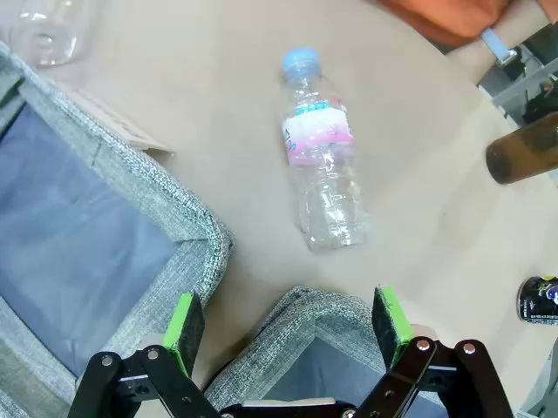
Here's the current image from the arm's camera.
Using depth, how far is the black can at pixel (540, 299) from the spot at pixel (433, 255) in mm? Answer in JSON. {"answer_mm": 159}
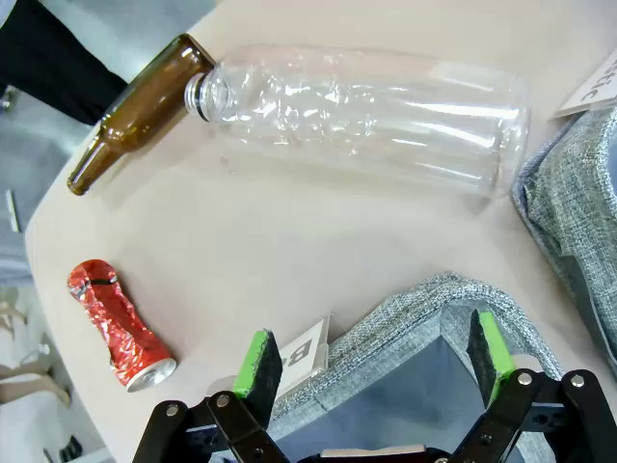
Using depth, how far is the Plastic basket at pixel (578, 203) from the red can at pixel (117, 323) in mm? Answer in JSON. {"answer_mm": 334}
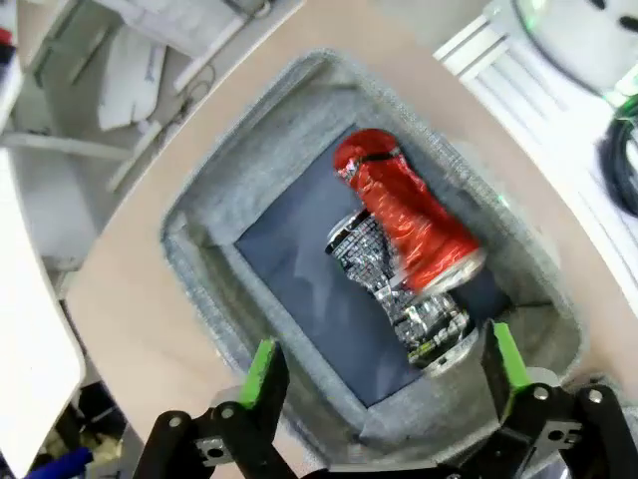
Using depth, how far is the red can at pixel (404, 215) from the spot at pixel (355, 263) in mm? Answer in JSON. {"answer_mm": 60}
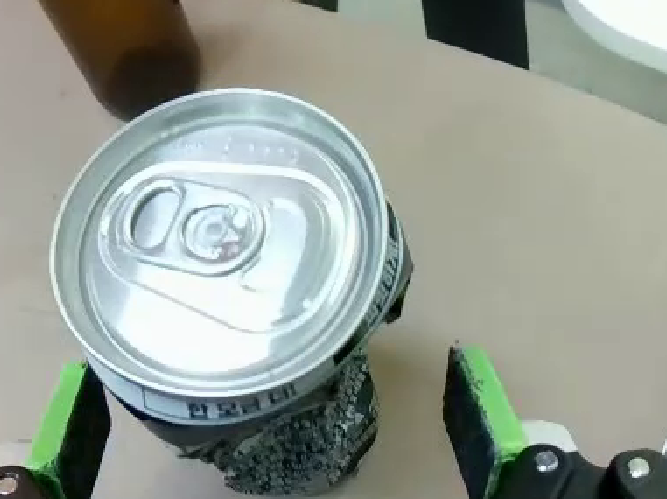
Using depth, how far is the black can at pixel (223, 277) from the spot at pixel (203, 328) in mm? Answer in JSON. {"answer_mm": 9}
